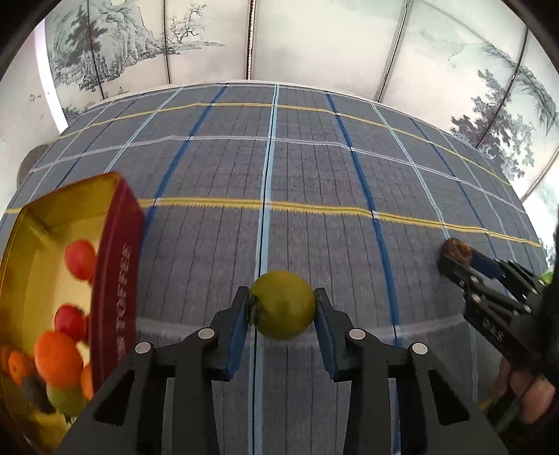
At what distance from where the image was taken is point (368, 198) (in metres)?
0.203

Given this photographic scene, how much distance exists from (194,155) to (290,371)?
8.87 inches

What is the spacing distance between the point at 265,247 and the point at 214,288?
49mm

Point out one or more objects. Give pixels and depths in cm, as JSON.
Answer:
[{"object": "blue checked tablecloth", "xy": [280, 168], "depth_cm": 21.2}, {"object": "green round fruit", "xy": [282, 305], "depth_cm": 9.8}, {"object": "red toffee tin", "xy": [121, 280], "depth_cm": 11.2}]

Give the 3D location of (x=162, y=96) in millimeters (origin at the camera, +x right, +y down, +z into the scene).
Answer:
(-241, -289, 322)

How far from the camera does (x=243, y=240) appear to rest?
0.163m

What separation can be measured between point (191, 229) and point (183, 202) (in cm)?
3.2

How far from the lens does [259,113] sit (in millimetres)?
280

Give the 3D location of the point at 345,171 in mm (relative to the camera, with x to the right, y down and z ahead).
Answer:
(72, -72, 221)

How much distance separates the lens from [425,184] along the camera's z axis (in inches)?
9.31

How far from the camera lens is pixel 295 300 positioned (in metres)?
0.099

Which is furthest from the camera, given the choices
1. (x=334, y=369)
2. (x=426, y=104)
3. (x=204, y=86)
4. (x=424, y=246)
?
(x=426, y=104)

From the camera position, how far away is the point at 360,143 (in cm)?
26.2

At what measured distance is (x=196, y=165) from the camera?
0.676 ft

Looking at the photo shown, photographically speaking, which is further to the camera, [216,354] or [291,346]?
[291,346]

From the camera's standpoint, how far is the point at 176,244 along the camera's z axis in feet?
0.511

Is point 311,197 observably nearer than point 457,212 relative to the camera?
Yes

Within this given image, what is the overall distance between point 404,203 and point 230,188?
18.5cm
